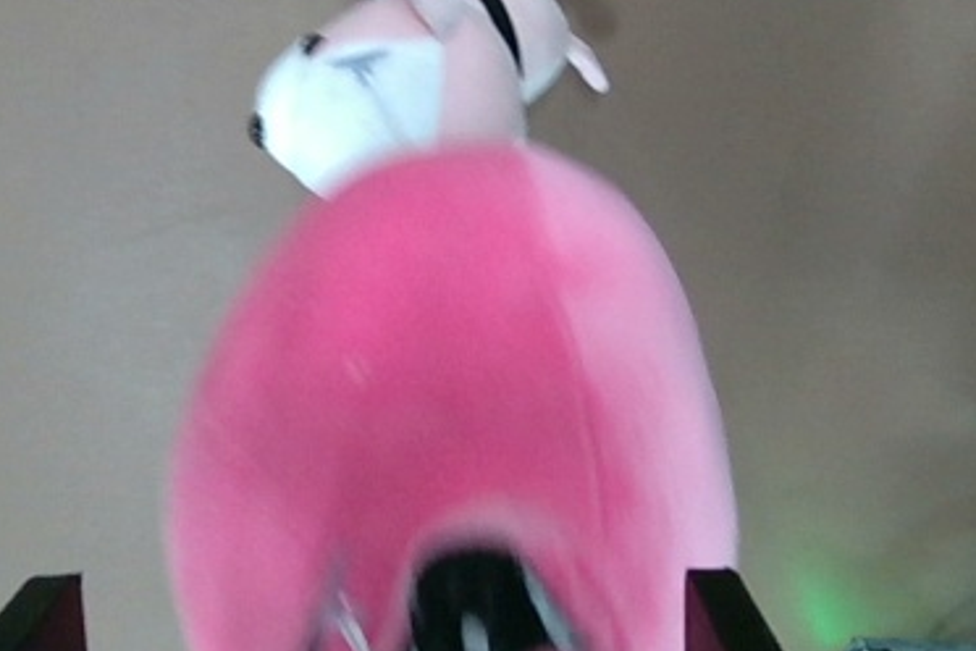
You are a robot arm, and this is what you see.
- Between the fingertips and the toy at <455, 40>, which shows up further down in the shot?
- The fingertips are further down in the shot.
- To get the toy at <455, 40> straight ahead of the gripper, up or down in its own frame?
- It's up in the gripper's frame.
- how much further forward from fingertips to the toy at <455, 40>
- Around 24.9cm to go.
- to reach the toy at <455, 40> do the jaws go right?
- Yes
